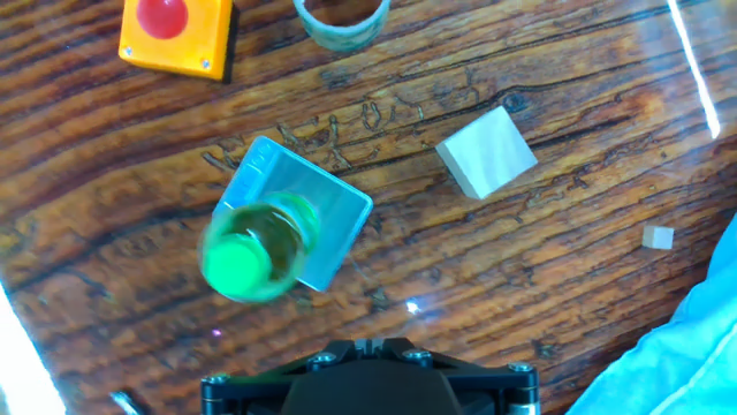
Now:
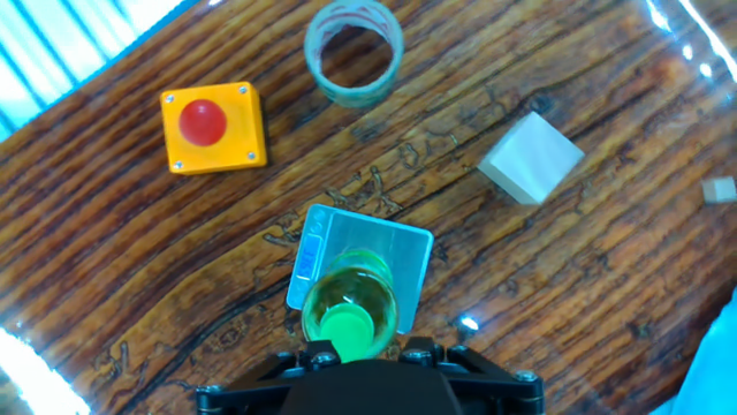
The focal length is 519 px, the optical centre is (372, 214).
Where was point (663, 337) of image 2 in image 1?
[564, 363]
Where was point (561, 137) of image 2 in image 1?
[521, 140]
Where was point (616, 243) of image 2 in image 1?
[545, 261]
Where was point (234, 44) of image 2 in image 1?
out of view
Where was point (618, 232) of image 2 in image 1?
[551, 250]
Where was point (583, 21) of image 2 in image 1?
[579, 30]
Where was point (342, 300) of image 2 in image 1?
[245, 232]
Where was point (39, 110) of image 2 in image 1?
out of view
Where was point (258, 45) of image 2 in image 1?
out of view
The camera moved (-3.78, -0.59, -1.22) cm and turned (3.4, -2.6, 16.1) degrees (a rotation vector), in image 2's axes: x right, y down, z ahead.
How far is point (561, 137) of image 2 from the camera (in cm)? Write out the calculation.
Match in image 1: (521, 140)
Lens distortion: small
With the camera's turn undone = (521, 140) rotated by (-3.4, 2.6, -16.1) degrees = (523, 128)
Parallax in x = 523 - 561 = -38 px
Pixels from centre = 523 - 372 = 151 px
Depth = (focal length * move right - pixels from centre * move ahead) / parallax = (519 * (-3.78) - 151 * (-1.22)) / (-38) = (-1961.82 - (-184.22)) / (-38) = -1777.6 / (-38) = 46.8 cm
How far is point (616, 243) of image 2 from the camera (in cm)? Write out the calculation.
Match in image 1: (545, 261)
Lens distortion: small
With the camera's turn undone = (545, 261) rotated by (-3.4, 2.6, -16.1) degrees = (583, 239)
Parallax in x = 583 - 616 = -33 px
Pixels from centre = 583 - 372 = 211 px
Depth = (focal length * move right - pixels from centre * move ahead) / parallax = (519 * (-3.78) - 211 * (-1.22)) / (-33) = (-1961.82 - (-257.42)) / (-33) = -1704.4 / (-33) = 51.6 cm
